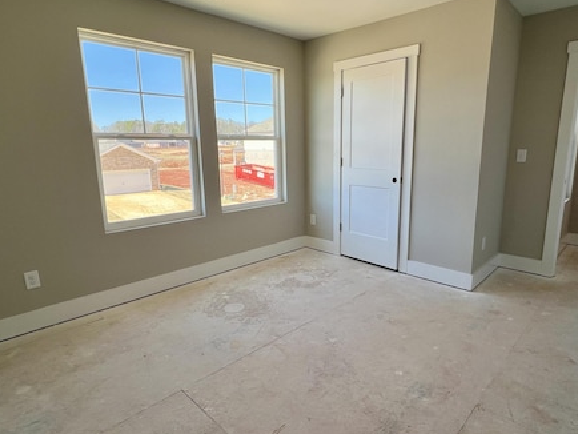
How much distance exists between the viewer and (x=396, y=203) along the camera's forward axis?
3404 mm

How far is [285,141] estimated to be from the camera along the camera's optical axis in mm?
4005

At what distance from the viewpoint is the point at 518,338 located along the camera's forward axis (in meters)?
2.24

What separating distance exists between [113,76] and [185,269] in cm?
173

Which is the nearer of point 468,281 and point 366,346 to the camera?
point 366,346

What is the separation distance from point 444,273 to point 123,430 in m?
2.71

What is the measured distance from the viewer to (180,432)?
1.65 metres

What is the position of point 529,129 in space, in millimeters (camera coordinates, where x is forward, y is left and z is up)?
(3169, -2314, 835)

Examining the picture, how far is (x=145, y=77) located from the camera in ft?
9.69

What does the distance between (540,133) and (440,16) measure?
1443mm

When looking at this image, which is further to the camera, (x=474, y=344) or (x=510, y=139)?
(x=510, y=139)

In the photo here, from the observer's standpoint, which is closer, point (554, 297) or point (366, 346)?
point (366, 346)

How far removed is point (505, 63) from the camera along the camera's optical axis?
290 centimetres

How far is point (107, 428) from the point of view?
1.70 meters

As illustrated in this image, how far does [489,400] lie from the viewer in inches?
67.8

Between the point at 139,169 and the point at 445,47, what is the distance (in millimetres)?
2782

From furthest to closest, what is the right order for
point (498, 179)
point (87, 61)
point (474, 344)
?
point (498, 179) → point (87, 61) → point (474, 344)

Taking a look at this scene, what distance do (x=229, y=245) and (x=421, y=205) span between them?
197 cm

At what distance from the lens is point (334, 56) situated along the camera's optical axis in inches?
146

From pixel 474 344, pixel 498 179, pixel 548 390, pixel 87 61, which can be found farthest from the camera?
pixel 498 179

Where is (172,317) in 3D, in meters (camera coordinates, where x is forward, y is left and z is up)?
(2.73, 0.88, -0.77)

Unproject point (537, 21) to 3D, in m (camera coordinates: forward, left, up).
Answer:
(3.01, -2.27, 1.78)

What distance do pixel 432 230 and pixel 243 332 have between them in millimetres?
1938
